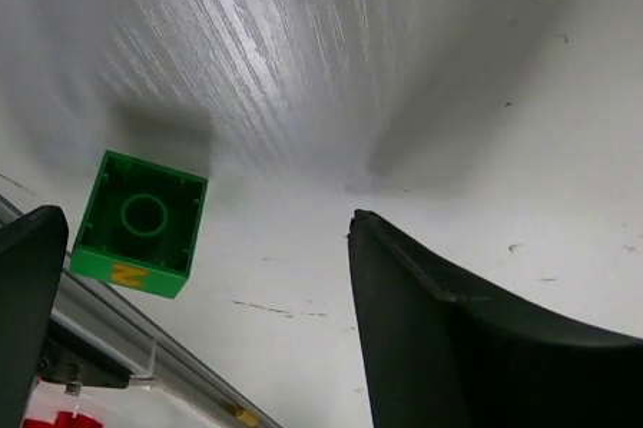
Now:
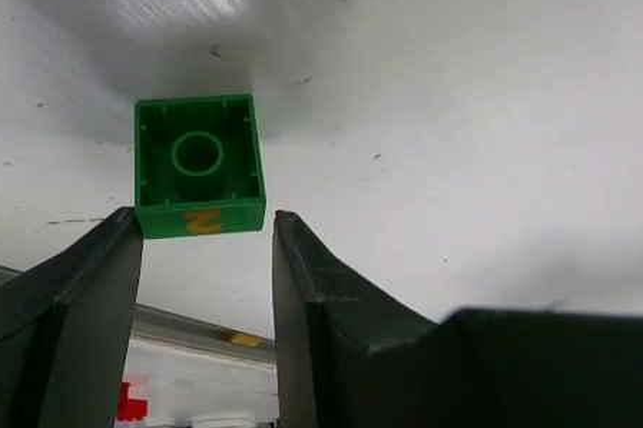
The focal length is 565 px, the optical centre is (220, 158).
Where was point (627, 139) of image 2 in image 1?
out of view
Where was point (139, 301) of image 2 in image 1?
[210, 367]
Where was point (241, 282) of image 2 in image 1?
[313, 378]
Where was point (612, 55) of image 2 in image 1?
out of view
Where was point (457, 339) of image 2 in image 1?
on the gripper
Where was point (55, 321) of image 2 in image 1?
on the gripper
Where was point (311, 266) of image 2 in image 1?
on the gripper
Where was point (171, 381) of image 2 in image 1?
out of view
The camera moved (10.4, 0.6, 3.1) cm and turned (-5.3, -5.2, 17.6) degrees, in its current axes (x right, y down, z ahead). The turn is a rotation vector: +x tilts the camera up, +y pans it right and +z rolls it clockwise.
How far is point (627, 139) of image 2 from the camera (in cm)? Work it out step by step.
Match in image 1: out of view, so can't triangulate
Depth ≈ 18.3 cm
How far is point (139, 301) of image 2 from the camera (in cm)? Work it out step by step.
Match in image 1: (210, 367)
Lens distortion: small
Without the rotation = (210, 367) rotated by (5.3, 5.2, -17.6) degrees = (315, 297)
Disparity in x = 315 - 139 = 176 px
Pixels from centre = 315 - 220 = 95 px
Depth = (focal length × move right - pixels from centre × move ahead) / disparity = (565 × 10.4 - 95 × 3.1) / 176 = (5876 - 294.5) / 176 = 5581.5 / 176 = 31.7 cm
